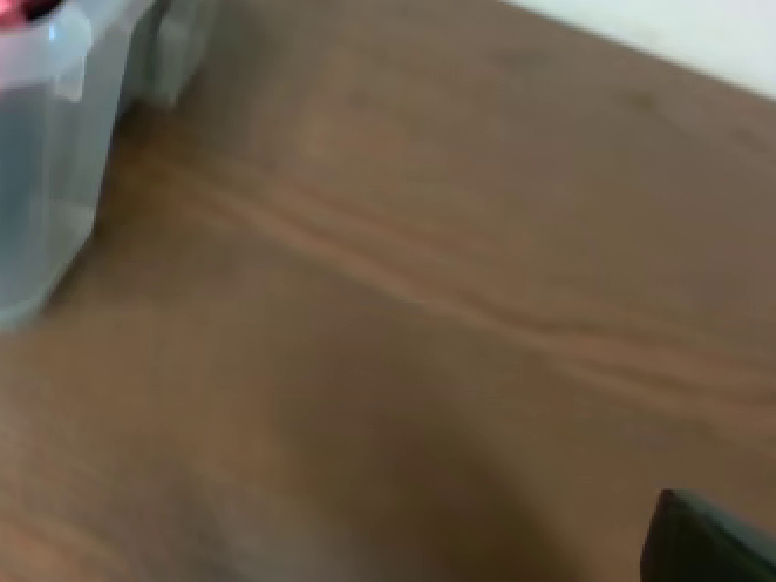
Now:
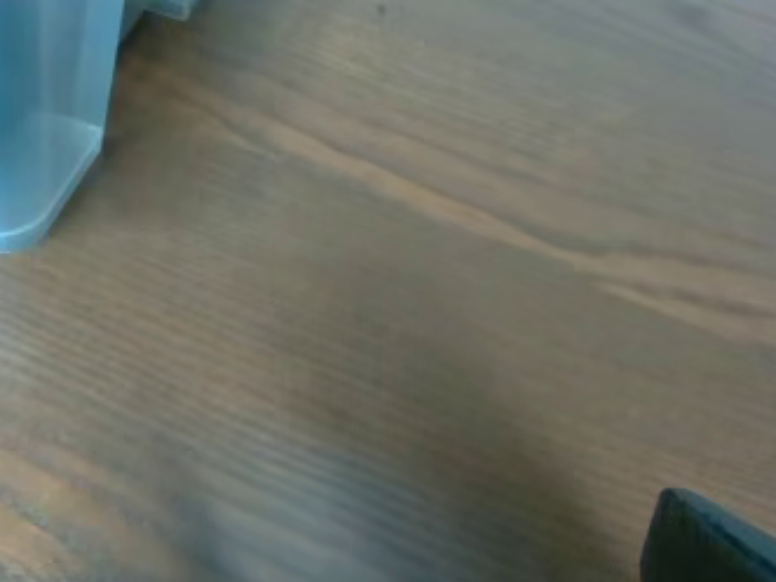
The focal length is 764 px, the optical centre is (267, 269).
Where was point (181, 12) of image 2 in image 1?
[169, 101]
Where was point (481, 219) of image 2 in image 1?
[444, 299]
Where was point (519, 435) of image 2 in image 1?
[474, 505]
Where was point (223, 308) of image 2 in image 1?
[204, 384]
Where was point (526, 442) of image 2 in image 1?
[480, 512]
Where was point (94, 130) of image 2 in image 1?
[86, 215]
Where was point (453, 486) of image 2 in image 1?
[412, 554]
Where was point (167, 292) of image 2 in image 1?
[152, 368]
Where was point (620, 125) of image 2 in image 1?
[574, 208]
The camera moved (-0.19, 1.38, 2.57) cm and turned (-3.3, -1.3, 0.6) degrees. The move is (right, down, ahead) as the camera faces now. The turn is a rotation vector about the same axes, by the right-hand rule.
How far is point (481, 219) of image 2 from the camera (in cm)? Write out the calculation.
Match in image 1: (444, 299)
Lens distortion: small
Corrected for the turn = (444, 299) rotated by (3.3, 1.3, -0.6) degrees = (462, 253)
Shift in y = 253 - 219 = 34 px
Pixels from centre = 253 - 269 = -16 px
Depth = (focal length × move down - pixels from centre × move ahead) / shift = (764 × 1.38 - (-16) × 2.57) / 34 = (1054.32 - (-41.12)) / 34 = 1095.44 / 34 = 32.2 cm
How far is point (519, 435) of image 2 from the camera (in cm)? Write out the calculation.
Match in image 1: (474, 505)
Lens distortion: small
Corrected for the turn = (474, 505) rotated by (3.3, 1.3, -0.6) degrees = (491, 457)
Shift in x = 491 - 519 = -28 px
Pixels from centre = 491 - 267 = 224 px
Depth = (focal length × move right - pixels from centre × move ahead) / shift = (764 × (-0.19) - 224 × 2.57) / (-28) = (-145.16 - 575.68) / (-28) = -720.84 / (-28) = 25.7 cm
